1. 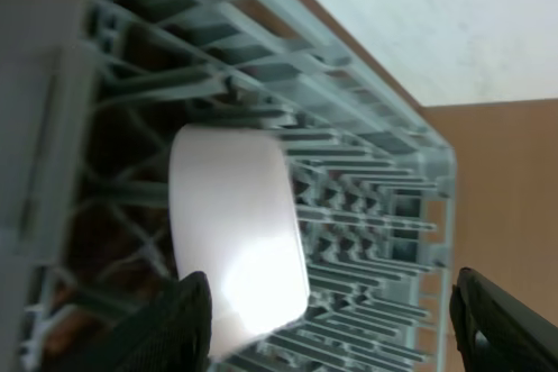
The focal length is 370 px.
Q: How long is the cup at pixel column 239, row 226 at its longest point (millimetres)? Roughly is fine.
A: 101
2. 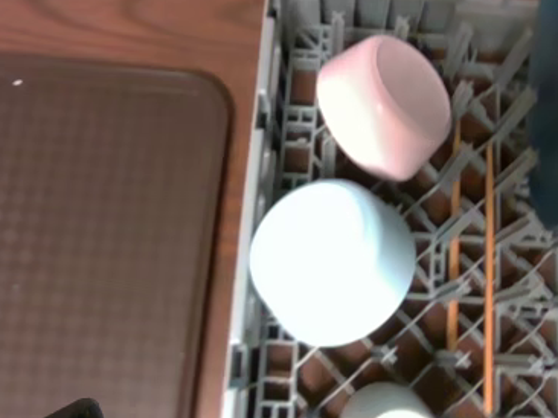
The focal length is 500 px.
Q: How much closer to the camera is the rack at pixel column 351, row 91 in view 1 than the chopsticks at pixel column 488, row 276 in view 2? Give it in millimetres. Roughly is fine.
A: 136
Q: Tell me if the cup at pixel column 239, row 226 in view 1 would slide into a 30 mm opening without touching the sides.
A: Nope
